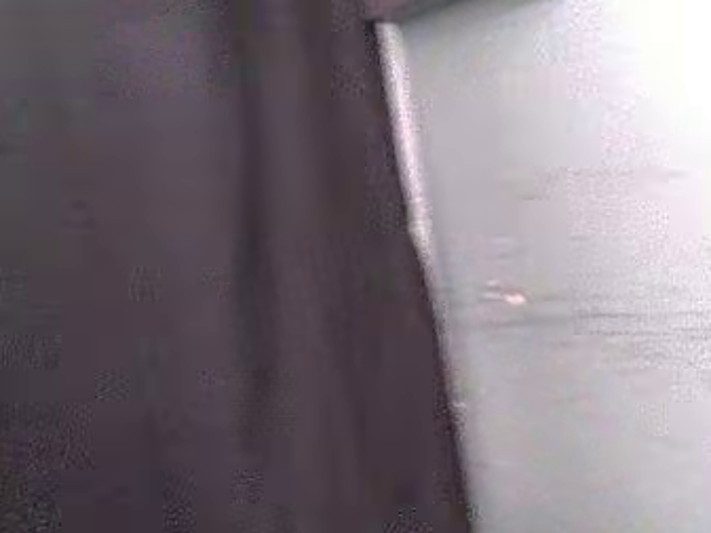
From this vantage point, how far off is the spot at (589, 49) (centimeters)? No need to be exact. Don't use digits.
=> Seventy-three centimetres
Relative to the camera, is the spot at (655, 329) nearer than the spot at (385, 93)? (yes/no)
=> Yes
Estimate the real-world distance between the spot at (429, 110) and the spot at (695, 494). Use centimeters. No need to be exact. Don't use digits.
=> Forty-five centimetres
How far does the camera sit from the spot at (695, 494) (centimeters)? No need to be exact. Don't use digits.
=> Seventy-two centimetres
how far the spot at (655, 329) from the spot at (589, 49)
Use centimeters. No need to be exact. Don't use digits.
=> Twenty-five centimetres
